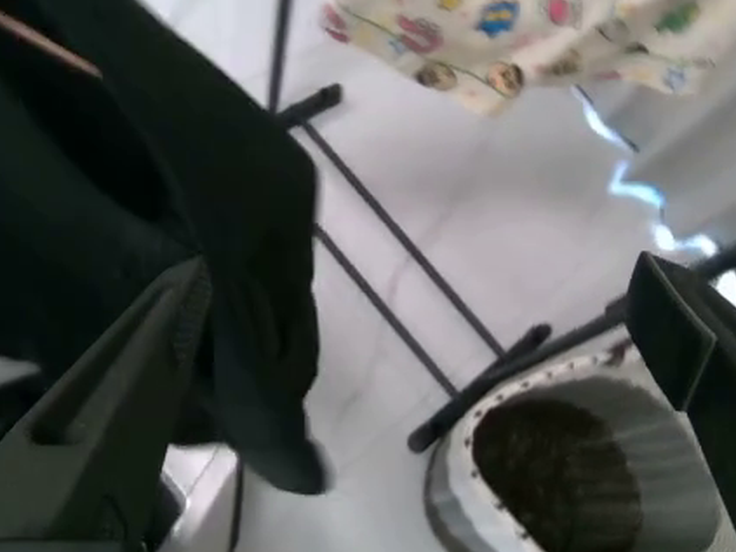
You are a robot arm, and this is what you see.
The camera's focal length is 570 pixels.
For this image, determine the depth of point 639,401.
3 feet.

Measure point 451,296 to point 672,148, straight line.
2 feet.

At what distance from the camera does point 451,296 appear?
4 feet.

Report the point-to-point distance between point 602,216 and point 639,401.
2 feet.

camera to point 672,148 distance pls
4 feet.

Does point 444,119 appear deeper in the image than point 279,67? Write 1 for yes and 0 for no.
1

What's the depth to point 359,68?
4 feet.

